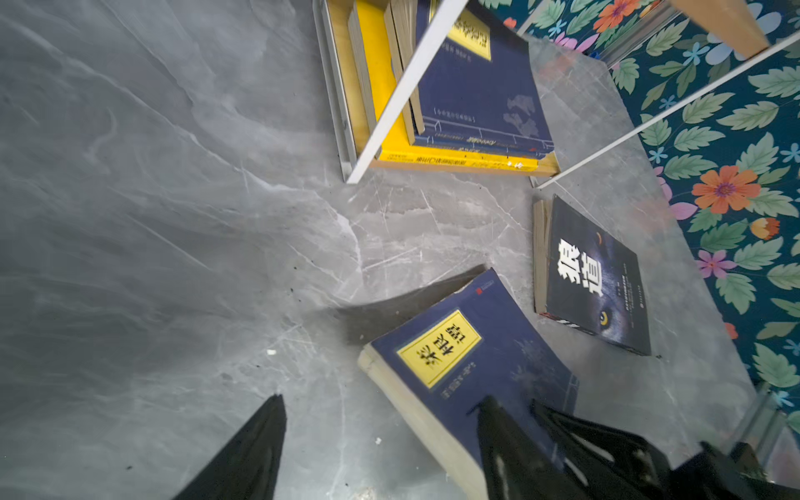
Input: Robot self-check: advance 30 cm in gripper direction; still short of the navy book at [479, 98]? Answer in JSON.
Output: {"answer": false}
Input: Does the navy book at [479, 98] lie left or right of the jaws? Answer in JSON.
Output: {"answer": "right"}
